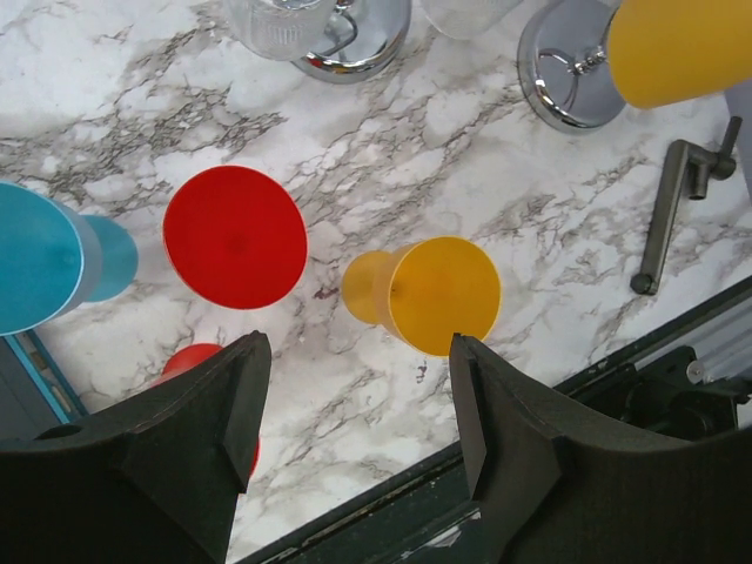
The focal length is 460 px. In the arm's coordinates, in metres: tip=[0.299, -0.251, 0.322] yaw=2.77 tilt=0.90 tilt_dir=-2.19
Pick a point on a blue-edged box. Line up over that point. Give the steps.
Blue-edged box: at (38, 398)
Going straight down, the gripper lands at: (276, 303)
Offset right in the image ~ -0.183 m
Offset up in the image ~ -0.070 m
Image right, in the arm's axes = (cos(yaw), sin(yaw)) = (cos(2.77), sin(2.77)) = (-0.932, 0.363)
Image up, in the arm's axes = (-sin(yaw), cos(yaw)) = (-0.363, -0.932)
Move = offset right * image right + offset up * image up = -0.183 * (-0.932, 0.363) + (-0.070) * (-0.363, -0.932) = (0.196, -0.001) m
Goal = tip + move = (0.299, -0.251) + (0.196, -0.001) = (0.495, -0.252) m
Length of the move = sqrt(0.196**2 + (-0.001)**2) = 0.196 m
Lined up to begin with (within 0.02 m)? 0.196 >= 0.02, so no
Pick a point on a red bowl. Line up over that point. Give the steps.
Red bowl: at (236, 240)
Going straight down, the gripper lands at: (276, 303)
Offset right in the image ~ -0.037 m
Offset up in the image ~ 0.046 m
Image right, in the arm's axes = (cos(yaw), sin(yaw)) = (cos(2.77), sin(2.77)) = (-0.932, 0.363)
Image up, in the arm's axes = (-sin(yaw), cos(yaw)) = (-0.363, -0.932)
Move = offset right * image right + offset up * image up = -0.037 * (-0.932, 0.363) + 0.046 * (-0.363, -0.932) = (0.018, -0.056) m
Goal = tip + move = (0.299, -0.251) + (0.018, -0.056) = (0.317, -0.307) m
Length of the move = sqrt(0.018**2 + (-0.056)**2) = 0.059 m
Lined up to begin with (within 0.02 m)? 0.059 >= 0.02, so no
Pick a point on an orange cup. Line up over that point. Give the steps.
Orange cup: at (435, 288)
Going straight down, the gripper lands at: (276, 303)
Offset right in the image ~ 0.101 m
Offset up in the image ~ 0.016 m
Image right, in the arm's axes = (cos(yaw), sin(yaw)) = (cos(2.77), sin(2.77)) = (-0.932, 0.363)
Image up, in the arm's axes = (-sin(yaw), cos(yaw)) = (-0.363, -0.932)
Move = offset right * image right + offset up * image up = 0.101 * (-0.932, 0.363) + 0.016 * (-0.363, -0.932) = (-0.100, 0.022) m
Goal = tip + move = (0.299, -0.251) + (-0.100, 0.022) = (0.199, -0.229) m
Length of the move = sqrt((-0.100)**2 + 0.022**2) = 0.102 m
Lined up to begin with (within 0.02 m)? 0.102 >= 0.02, so no
